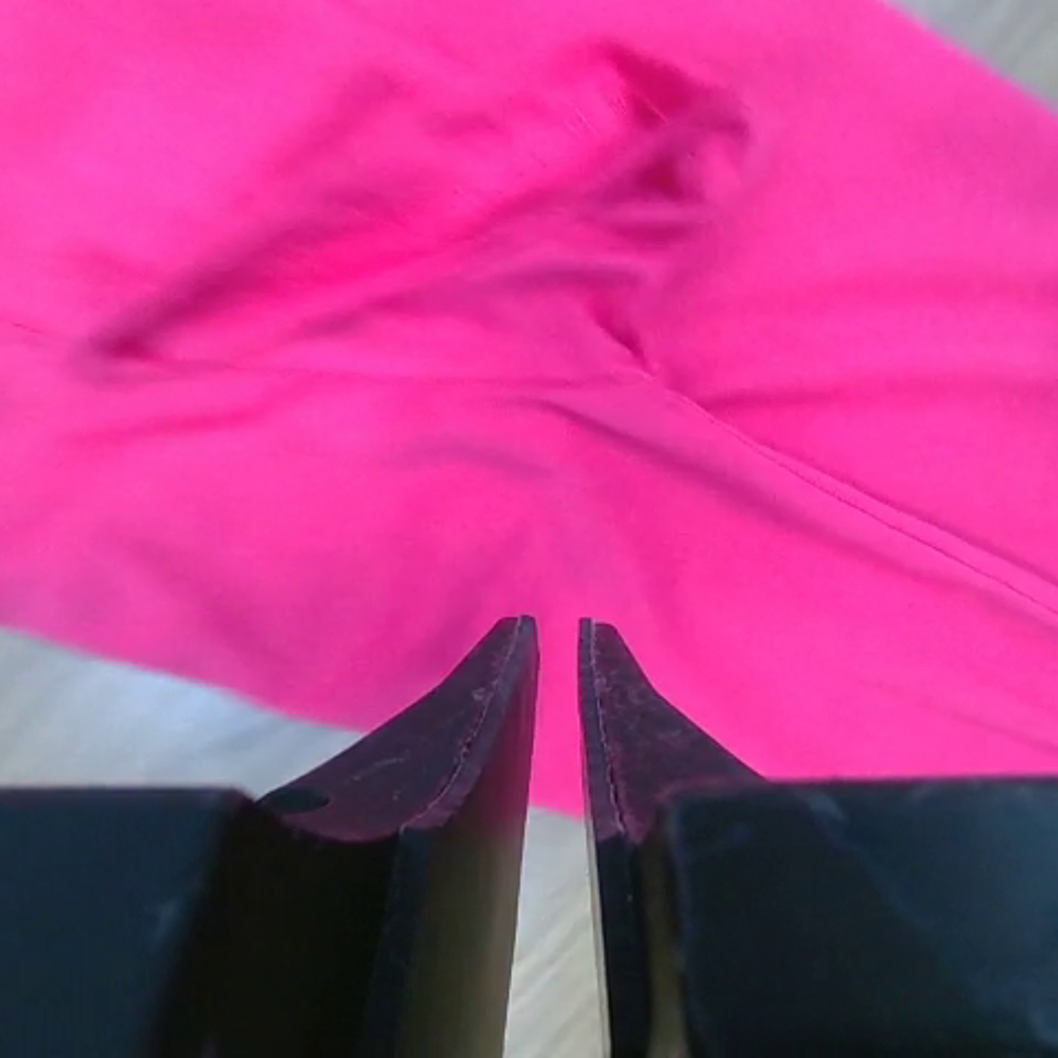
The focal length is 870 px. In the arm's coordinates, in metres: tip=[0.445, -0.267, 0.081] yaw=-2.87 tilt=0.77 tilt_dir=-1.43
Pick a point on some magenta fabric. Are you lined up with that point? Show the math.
Magenta fabric: at (325, 336)
Spot straight below the gripper: (535, 584)
Offset right in the image: about -0.045 m
Offset up in the image: about 0.055 m
Image right, in the arm's axes = (cos(yaw), sin(yaw)) = (cos(-2.87), sin(-2.87)) = (-0.963, -0.268)
Image up, in the arm's axes = (-sin(yaw), cos(yaw)) = (0.268, -0.963)
Move = offset right * image right + offset up * image up = -0.045 * (-0.963, -0.268) + 0.055 * (0.268, -0.963) = (0.058, -0.041) m
Goal = tip + move = (0.445, -0.267) + (0.058, -0.041) = (0.503, -0.308) m
Distance to move = sqrt(0.058^2 + (-0.041)^2) = 0.071 m
Lined up (within 0.02 m)? 0.071 >= 0.02, so no
